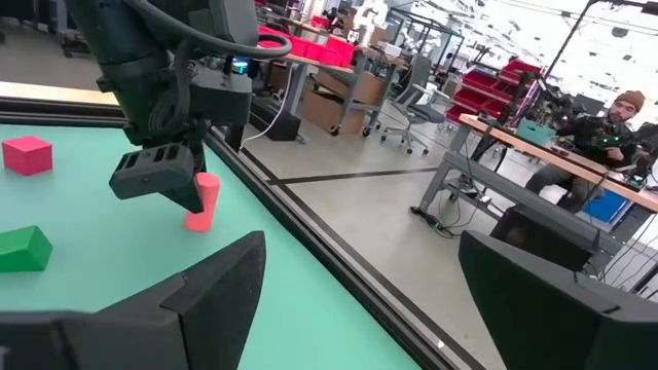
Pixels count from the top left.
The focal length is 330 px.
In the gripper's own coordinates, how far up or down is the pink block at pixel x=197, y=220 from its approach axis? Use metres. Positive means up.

-0.101

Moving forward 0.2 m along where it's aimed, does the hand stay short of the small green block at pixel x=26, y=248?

no

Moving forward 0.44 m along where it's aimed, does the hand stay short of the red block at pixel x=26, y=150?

no

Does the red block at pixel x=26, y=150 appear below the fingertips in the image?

no

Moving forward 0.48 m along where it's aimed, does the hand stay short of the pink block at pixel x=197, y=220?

no

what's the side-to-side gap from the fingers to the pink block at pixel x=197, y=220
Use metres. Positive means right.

-0.152

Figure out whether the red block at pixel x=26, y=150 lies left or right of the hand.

left

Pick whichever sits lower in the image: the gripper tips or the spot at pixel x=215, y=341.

the spot at pixel x=215, y=341

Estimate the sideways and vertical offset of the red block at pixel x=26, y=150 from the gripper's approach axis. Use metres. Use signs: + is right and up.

[-0.315, -0.026]

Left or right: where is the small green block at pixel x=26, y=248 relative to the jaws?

left

